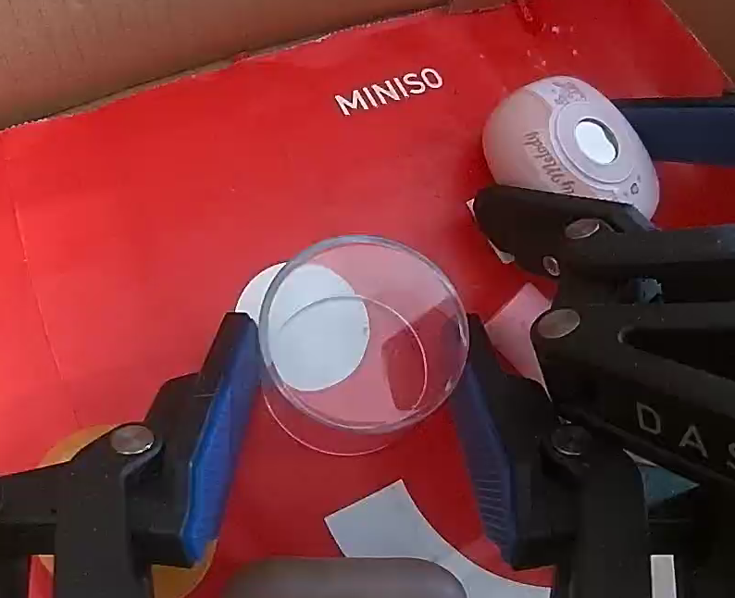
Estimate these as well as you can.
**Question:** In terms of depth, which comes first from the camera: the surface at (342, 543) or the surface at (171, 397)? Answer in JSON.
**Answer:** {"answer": "surface at (171, 397)"}

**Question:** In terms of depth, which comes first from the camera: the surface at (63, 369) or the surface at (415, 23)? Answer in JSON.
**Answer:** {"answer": "surface at (63, 369)"}

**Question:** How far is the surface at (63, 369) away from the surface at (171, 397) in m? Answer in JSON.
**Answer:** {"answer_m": 0.043}

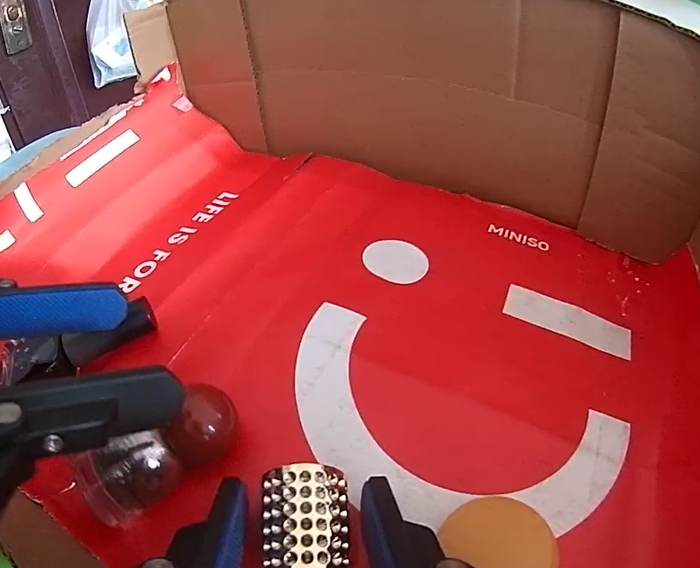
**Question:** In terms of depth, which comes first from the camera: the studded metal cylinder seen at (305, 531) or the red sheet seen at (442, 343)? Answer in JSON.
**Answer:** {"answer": "studded metal cylinder"}

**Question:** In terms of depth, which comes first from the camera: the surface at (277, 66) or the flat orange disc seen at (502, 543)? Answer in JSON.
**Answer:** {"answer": "flat orange disc seen at (502, 543)"}

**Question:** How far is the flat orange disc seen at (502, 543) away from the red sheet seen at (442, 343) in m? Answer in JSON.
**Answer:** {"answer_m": 0.088}

